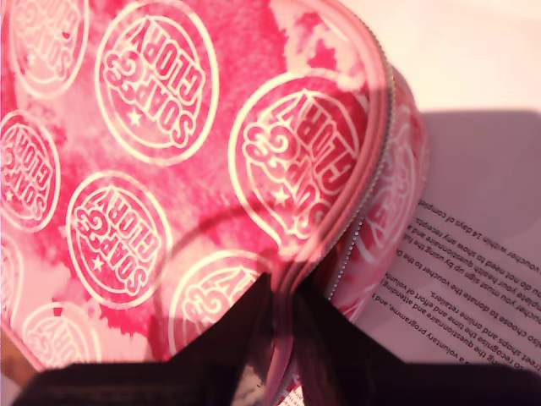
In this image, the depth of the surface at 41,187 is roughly 193 millimetres.
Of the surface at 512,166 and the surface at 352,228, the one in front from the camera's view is the surface at 352,228.
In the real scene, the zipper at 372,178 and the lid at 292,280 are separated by 38 millimetres, point to point.
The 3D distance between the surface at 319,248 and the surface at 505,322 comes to 105 millimetres.
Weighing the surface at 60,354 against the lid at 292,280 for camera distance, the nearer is the lid at 292,280.
